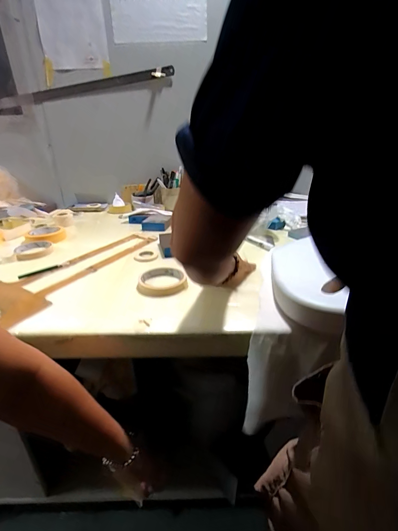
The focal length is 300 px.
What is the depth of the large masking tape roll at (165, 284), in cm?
55.7
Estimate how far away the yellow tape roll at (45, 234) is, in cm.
78.7
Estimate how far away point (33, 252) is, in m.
0.705
